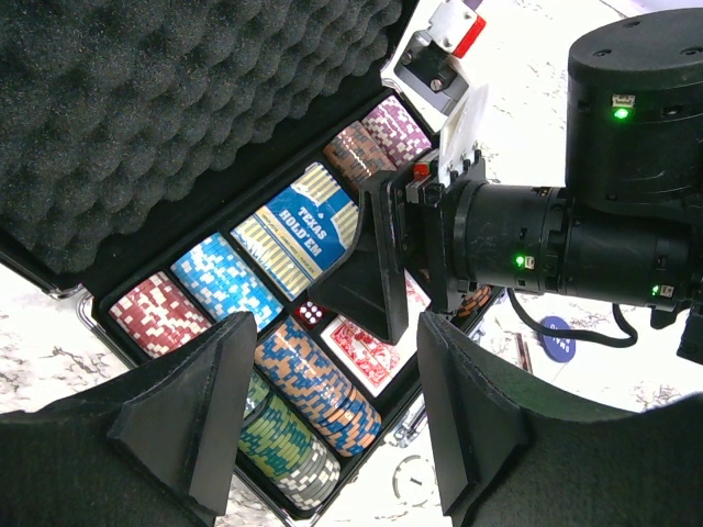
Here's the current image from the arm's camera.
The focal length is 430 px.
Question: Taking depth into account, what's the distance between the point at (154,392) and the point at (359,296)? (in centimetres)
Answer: 19.4 centimetres

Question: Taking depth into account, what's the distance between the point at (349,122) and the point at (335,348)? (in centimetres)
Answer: 17.3 centimetres

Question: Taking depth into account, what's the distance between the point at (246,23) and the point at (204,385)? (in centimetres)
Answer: 17.8 centimetres

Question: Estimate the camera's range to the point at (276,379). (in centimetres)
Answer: 28.4 centimetres

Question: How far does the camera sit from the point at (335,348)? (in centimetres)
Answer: 31.7 centimetres

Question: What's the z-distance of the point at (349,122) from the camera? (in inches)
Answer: 13.1 inches

